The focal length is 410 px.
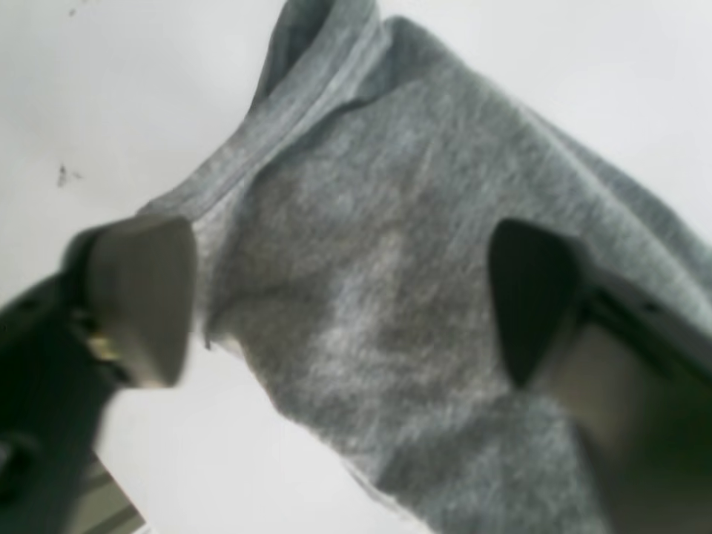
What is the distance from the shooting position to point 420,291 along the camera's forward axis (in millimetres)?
161

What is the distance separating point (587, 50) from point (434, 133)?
0.104 metres

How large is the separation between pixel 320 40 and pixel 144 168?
12.7 cm

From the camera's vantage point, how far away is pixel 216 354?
0.230 m

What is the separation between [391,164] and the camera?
16.3 centimetres

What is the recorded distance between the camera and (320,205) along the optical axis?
0.163 meters

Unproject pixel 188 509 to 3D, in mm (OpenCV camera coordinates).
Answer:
(-94, 135, 222)

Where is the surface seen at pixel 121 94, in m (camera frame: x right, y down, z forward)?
(-0.145, -0.106, 0.244)

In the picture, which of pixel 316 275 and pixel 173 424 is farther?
pixel 173 424

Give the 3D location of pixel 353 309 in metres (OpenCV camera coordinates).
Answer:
(-0.001, 0.017, 0.163)

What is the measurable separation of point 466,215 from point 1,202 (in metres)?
0.288

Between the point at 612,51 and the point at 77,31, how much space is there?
0.309 m

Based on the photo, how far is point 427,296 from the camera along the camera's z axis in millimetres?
160

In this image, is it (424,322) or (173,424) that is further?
(173,424)

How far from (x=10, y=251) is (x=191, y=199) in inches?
6.66

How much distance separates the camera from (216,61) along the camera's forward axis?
0.779 feet

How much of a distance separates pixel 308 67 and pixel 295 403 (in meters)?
0.164

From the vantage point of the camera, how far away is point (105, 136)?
24.4 centimetres

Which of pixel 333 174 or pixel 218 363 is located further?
pixel 218 363

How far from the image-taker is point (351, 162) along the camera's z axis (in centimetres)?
16.4

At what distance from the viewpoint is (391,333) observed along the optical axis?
0.531ft
